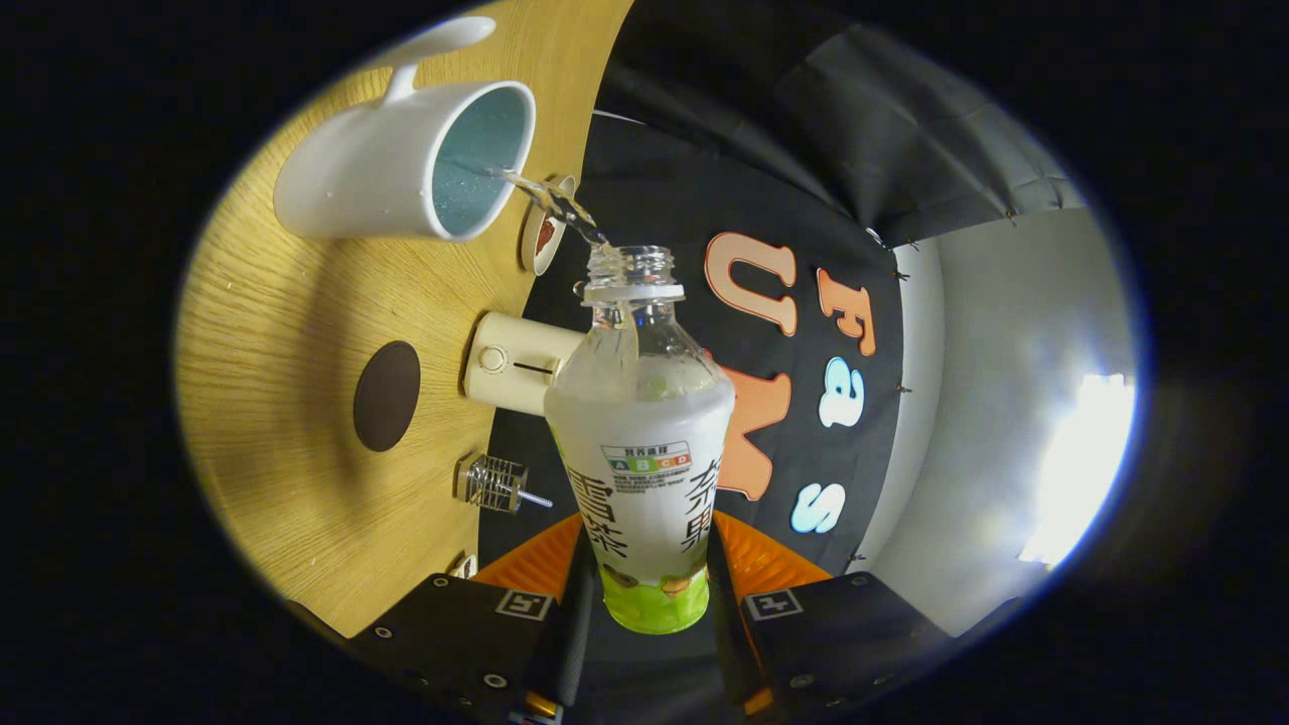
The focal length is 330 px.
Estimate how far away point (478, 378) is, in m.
0.330
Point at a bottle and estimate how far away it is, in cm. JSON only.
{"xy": [637, 406], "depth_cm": 8.0}
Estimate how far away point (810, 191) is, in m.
0.927
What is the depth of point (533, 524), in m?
0.579
